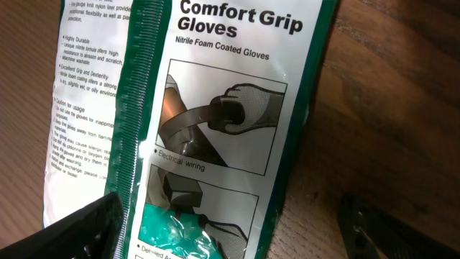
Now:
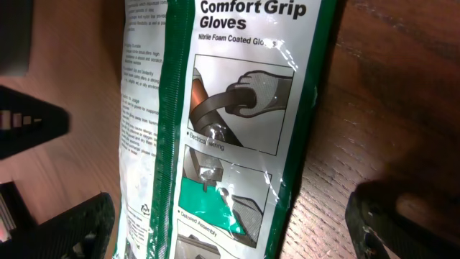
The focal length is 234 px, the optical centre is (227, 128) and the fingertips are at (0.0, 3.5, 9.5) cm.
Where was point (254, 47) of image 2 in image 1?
[245, 58]
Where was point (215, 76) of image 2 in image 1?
[197, 86]
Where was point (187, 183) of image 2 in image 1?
[152, 211]
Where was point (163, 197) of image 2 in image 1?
[116, 230]
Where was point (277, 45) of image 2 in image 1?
[270, 59]
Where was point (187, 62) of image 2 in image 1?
[158, 68]
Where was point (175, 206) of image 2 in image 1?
[132, 239]
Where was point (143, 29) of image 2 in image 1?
[95, 21]
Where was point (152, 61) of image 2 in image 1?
[106, 62]
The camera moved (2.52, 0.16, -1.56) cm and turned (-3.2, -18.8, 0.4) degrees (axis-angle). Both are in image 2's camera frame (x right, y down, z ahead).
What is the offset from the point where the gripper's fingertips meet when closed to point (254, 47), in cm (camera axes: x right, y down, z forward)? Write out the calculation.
Match in image 1: (245, 58)
Lens distortion: small
Corrected for the turn = (245, 58) rotated by (3.2, 18.8, -0.4) degrees = (328, 36)
Shift in x = 328 - 254 = 74 px
Pixels from centre = 328 - 227 = 101 px
Depth = (focal length * move right - pixels from centre * move ahead) / shift = (234 * 2.52 - 101 * (-1.56)) / 74 = (589.68 - (-157.56)) / 74 = 747.24 / 74 = 10.1 cm
Right of the camera = (x - centre x) * depth / focal length = (254 - 227) * 10.1 / 234 = 1.2 cm
Down from the camera = (y - centre y) * depth / focal length = (47 - 128) * 10.1 / 234 = -3.5 cm
From the fingertips = (right, down, depth) - fingertips = (1.2, -3.5, 10.1) - (0.0, 3.5, 9.5) = (1.2, -7.0, 0.6) cm
Between the fingers? no
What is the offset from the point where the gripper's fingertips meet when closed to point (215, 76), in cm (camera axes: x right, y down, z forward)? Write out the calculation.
Match in image 1: (197, 86)
Lens distortion: small
Corrected for the turn = (197, 86) rotated by (3.2, 18.8, -0.4) degrees = (274, 72)
Shift in x = 274 - 215 = 59 px
Pixels from centre = 274 - 227 = 47 px
Depth = (focal length * move right - pixels from centre * move ahead) / shift = (234 * 2.52 - 47 * (-1.56)) / 59 = (589.68 - (-73.32)) / 59 = 663 / 59 = 11.2 cm
Right of the camera = (x - centre x) * depth / focal length = (215 - 227) * 11.2 / 234 = -0.6 cm
Down from the camera = (y - centre y) * depth / focal length = (76 - 128) * 11.2 / 234 = -2.5 cm
From the fingertips = (right, down, depth) - fingertips = (-0.6, -2.5, 11.2) - (0.0, 3.5, 9.5) = (-0.6, -6.0, 1.7) cm
Between the fingers? no
